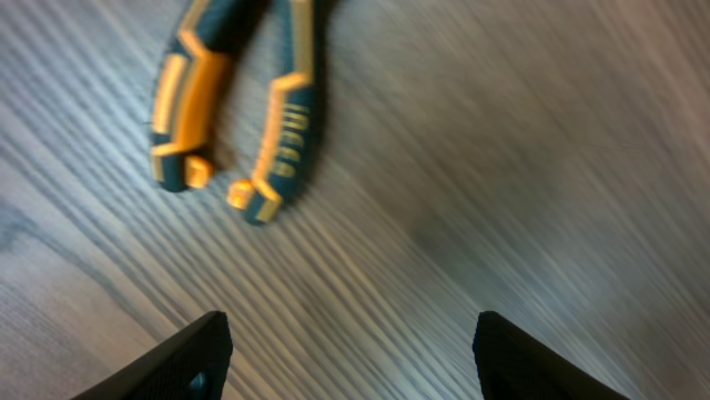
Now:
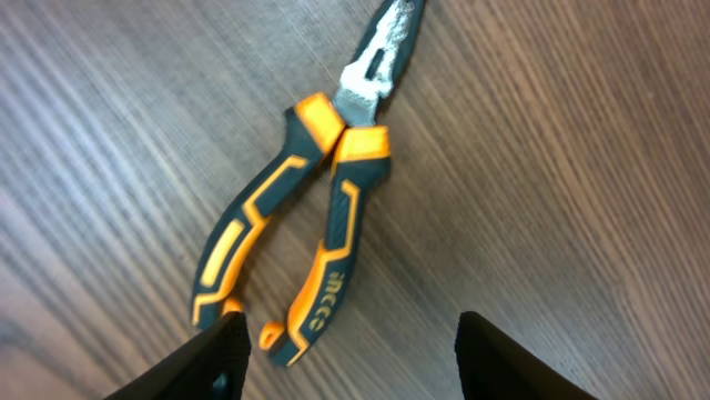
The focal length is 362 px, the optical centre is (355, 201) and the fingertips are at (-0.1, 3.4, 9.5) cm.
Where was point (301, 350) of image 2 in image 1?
[271, 203]
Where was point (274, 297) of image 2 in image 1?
[247, 159]
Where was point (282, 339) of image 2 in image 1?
[255, 196]
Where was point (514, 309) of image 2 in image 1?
[527, 150]
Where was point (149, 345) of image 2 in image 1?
[137, 222]
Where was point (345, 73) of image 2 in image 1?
out of view
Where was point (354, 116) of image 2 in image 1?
out of view
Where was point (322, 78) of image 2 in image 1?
out of view
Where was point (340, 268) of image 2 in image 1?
[301, 100]
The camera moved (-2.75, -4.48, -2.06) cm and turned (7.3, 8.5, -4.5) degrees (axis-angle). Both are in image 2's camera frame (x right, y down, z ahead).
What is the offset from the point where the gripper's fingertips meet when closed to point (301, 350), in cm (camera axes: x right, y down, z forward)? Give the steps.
Same point in image 1: (271, 203)
Lens distortion: small
Corrected for the turn = (271, 203) rotated by (-7.3, -8.5, 4.5) degrees = (209, 241)
Disparity in y = 241 - 350 = -109 px
Pixels from centre = 241 - 201 = 40 px
Depth = (focal length × move down - pixels from centre × move ahead) / disparity = (362 × (-4.48) - 40 × (-2.06)) / (-109) = (-1621.76 - (-82.4)) / (-109) = -1539.36 / (-109) = 14.1 cm
Right of the camera = (x - centre x) × depth / focal length = (301 - 355) × 14.1 / 362 = -2.1 cm
Down from the camera = (y - centre y) × depth / focal length = (350 - 201) × 14.1 / 362 = 5.8 cm
Offset = (right, down, depth) - fingertips = (-2.1, 5.8, 14.1) - (-0.1, 3.4, 9.5) = (-2.0, 2.4, 4.6) cm
If I closed now, would that point be between the fingertips? no
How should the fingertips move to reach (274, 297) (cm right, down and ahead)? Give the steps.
Same point in image 1: (247, 159)
Lens distortion: small
Corrected for the turn = (247, 159) rotated by (-7.3, -8.5, 4.5) degrees = (189, 193)
Disparity in y = 193 - 297 = -104 px
Pixels from centre = 193 - 201 = -8 px
Depth = (focal length × move down - pixels from centre × move ahead) / disparity = (362 × (-4.48) - (-8) × (-2.06)) / (-104) = (-1621.76 - 16.48) / (-104) = -1638.24 / (-104) = 15.8 cm
Right of the camera = (x - centre x) × depth / focal length = (274 - 355) × 15.8 / 362 = -3.5 cm
Down from the camera = (y - centre y) × depth / focal length = (297 - 201) × 15.8 / 362 = 4.2 cm
Offset = (right, down, depth) - fingertips = (-3.5, 4.2, 15.8) - (-0.1, 3.4, 9.5) = (-3.4, 0.8, 6.3) cm
If I closed now, would that point be between the fingertips? no
